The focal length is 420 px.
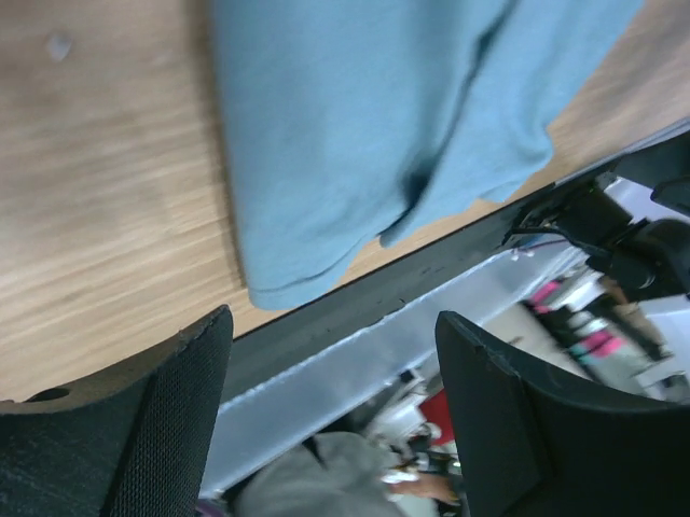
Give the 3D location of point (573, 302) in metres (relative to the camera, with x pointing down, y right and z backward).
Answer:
(0.145, 0.794, -1.472)

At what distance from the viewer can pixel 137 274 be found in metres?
0.179

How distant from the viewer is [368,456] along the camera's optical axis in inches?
48.66

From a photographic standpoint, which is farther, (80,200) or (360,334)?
(360,334)

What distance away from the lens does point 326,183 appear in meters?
0.181

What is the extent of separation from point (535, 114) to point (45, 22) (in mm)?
234

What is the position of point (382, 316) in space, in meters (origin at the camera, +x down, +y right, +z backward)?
(0.056, 0.037, -0.433)

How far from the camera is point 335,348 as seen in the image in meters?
0.430

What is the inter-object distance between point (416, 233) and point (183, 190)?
0.203 m

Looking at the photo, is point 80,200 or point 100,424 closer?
point 100,424

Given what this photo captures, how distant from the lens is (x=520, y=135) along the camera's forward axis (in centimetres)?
25.4

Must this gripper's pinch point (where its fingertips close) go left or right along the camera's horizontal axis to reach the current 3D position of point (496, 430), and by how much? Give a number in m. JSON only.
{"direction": "right", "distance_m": 0.036}

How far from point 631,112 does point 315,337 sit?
364 mm

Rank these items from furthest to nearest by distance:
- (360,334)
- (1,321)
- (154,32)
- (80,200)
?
(360,334) > (1,321) > (80,200) > (154,32)

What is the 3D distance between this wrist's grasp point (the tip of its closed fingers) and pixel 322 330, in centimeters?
22.0

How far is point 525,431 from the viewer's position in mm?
78

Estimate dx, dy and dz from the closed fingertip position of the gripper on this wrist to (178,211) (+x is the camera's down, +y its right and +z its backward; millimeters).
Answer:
(-37, -62, -15)

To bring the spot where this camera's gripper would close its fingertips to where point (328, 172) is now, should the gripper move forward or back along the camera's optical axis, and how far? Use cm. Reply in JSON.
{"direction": "forward", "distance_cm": 2.7}

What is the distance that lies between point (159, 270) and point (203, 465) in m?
0.098

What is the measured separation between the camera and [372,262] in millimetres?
322

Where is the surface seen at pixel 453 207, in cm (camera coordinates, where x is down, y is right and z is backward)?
(-3.3, 6.7, -26.4)

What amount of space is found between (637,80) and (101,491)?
0.428 metres

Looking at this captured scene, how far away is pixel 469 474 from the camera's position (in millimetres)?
109

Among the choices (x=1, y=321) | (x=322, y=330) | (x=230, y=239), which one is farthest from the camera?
(x=322, y=330)

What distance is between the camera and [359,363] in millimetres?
550

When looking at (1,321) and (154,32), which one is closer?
(154,32)

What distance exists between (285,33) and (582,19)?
0.159 metres
